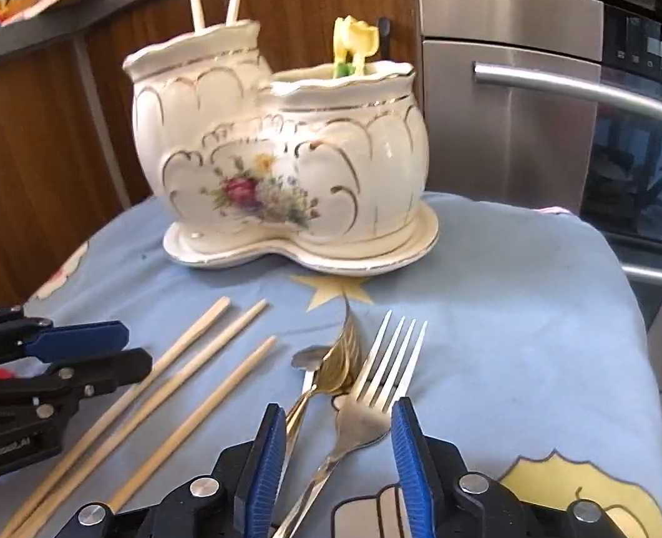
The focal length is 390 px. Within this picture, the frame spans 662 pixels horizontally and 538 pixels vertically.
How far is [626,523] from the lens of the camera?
8.7 centimetres

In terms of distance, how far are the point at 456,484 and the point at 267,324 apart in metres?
0.145

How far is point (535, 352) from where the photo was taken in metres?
0.165

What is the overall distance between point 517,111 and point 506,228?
199mm

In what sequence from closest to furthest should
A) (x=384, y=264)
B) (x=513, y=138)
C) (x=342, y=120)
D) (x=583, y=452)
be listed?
(x=583, y=452) → (x=342, y=120) → (x=384, y=264) → (x=513, y=138)

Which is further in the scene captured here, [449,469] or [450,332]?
[450,332]

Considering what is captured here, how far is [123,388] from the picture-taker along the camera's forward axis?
6.76 inches

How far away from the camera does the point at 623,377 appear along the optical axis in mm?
143

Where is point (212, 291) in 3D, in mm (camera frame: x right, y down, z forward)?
(-73, 13, 231)

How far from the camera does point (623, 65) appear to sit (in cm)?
28.4

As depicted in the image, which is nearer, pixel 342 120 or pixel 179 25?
pixel 342 120

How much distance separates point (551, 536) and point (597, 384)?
0.383ft

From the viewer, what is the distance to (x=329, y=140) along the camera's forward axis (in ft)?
0.547

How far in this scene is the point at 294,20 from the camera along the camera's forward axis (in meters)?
0.366

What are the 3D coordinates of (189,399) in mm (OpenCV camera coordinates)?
(-67, 59, 164)

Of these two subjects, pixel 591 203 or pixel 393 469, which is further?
pixel 591 203

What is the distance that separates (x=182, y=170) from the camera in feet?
0.629

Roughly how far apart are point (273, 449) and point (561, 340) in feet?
0.504

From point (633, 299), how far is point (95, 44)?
0.681 metres

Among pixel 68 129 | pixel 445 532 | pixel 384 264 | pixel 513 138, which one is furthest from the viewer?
pixel 68 129

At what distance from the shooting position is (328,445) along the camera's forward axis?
0.140 m

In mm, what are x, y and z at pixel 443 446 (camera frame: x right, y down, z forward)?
(30, 46, 90)

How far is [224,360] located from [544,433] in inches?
6.00
